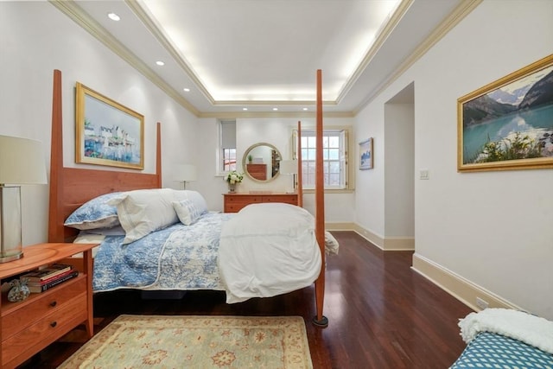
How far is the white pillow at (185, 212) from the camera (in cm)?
232.4
